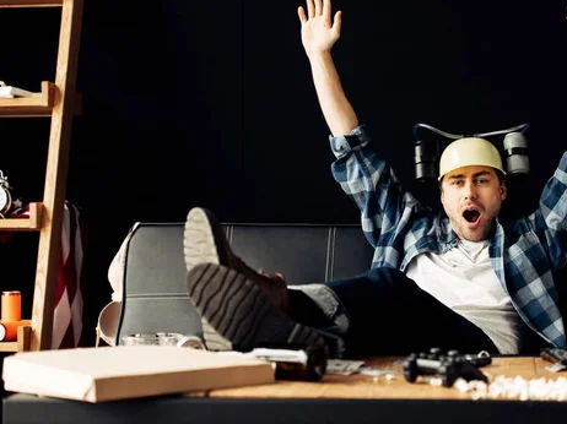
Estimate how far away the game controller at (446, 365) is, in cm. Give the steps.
Edges: (403, 369), (487, 377)
Real size ≈ 14.1 cm
Size in pixels = sqrt((487 - 403)^2 + (377 - 369)^2) = 84 px
Focal length ≈ 900 px
Distance from the camera = focal length * real size / size in pixels = 900 * 14.1 / 84 = 151.1 cm
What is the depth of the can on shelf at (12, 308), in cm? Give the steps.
Edges: (11, 291), (11, 322)
Real size ≈ 10.8 cm
Size in pixels = 322 - 291 = 31 px
Distance from the camera = focal length * real size / size in pixels = 900 * 10.8 / 31 = 313.5 cm
